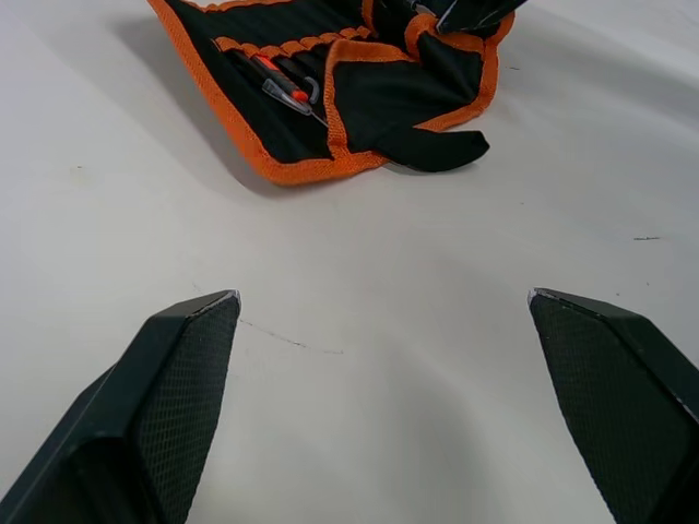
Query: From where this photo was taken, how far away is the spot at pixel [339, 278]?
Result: 16.3 centimeters
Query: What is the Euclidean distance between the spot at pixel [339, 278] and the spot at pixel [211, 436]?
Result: 8.7 centimeters
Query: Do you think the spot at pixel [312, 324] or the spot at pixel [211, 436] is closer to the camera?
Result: the spot at pixel [211, 436]
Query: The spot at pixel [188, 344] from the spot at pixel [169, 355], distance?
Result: 0.6 centimeters
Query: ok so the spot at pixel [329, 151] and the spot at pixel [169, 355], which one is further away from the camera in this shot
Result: the spot at pixel [329, 151]
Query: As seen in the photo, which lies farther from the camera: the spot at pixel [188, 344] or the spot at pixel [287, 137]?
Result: the spot at pixel [287, 137]
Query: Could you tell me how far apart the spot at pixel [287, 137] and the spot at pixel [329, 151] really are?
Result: 2.0 centimeters
